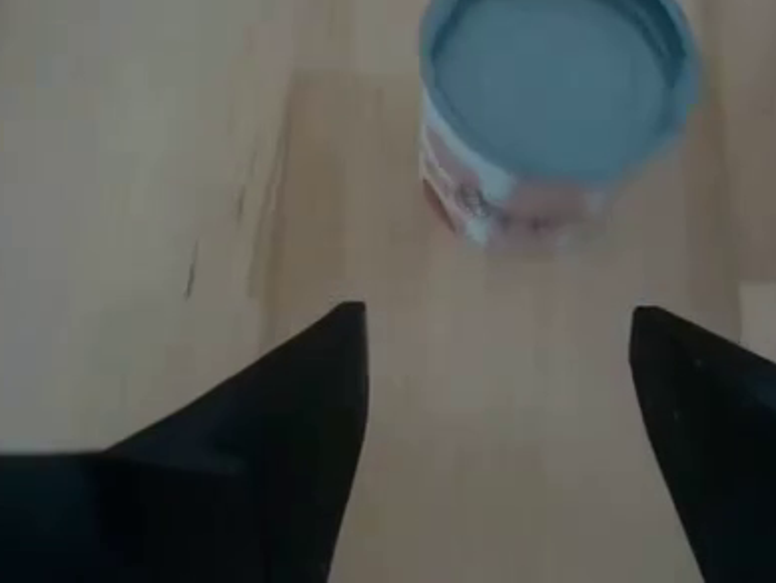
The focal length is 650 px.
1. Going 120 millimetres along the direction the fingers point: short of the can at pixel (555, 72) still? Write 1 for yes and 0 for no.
0
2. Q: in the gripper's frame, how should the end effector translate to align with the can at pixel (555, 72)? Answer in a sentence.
Move 13 millimetres right and 38 millimetres up.
